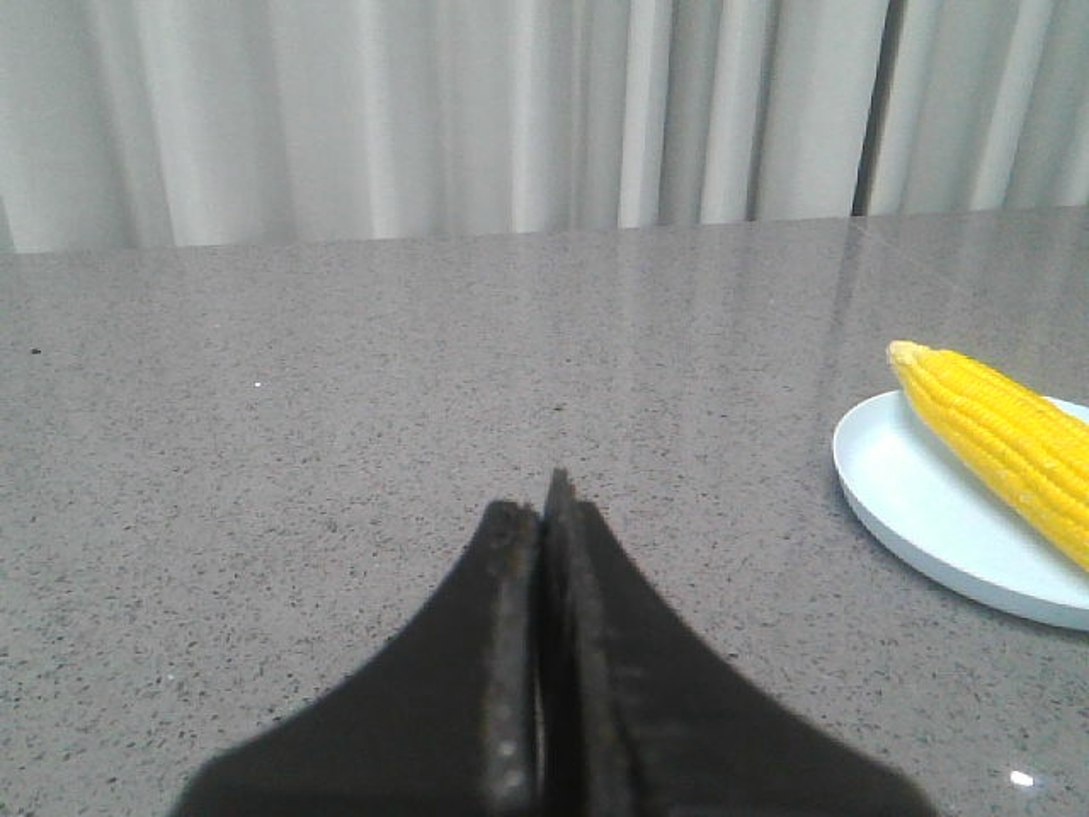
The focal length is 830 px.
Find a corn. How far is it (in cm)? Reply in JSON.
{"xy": [1003, 445], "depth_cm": 39.5}
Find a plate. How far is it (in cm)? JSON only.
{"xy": [919, 509], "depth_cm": 40.8}
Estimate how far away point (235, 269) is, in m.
0.710
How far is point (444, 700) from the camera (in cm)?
7.0
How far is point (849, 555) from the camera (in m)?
0.381
